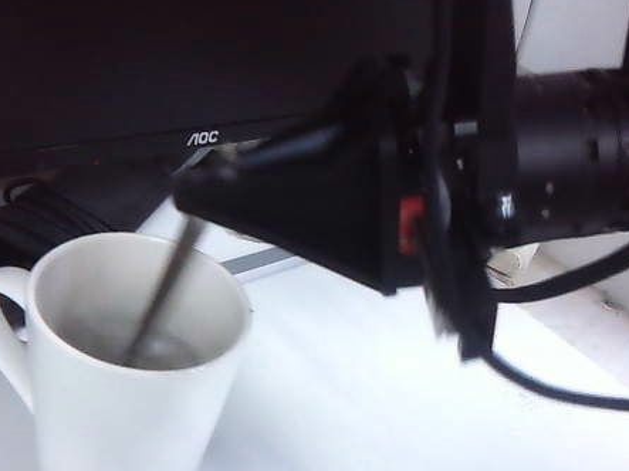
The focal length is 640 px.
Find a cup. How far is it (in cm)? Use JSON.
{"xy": [122, 395], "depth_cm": 22.5}
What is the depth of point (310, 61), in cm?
44.3
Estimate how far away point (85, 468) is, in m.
0.259
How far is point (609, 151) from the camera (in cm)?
20.1
